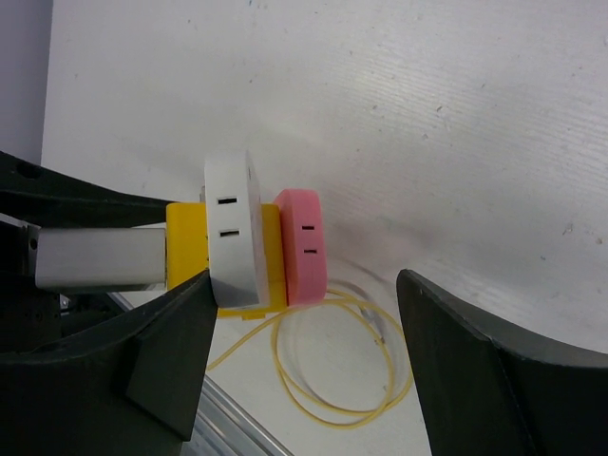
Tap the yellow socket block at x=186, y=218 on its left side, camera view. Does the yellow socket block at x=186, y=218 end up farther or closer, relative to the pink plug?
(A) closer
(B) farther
(A)
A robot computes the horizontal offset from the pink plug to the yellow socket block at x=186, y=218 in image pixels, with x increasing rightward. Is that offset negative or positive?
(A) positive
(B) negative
(B)
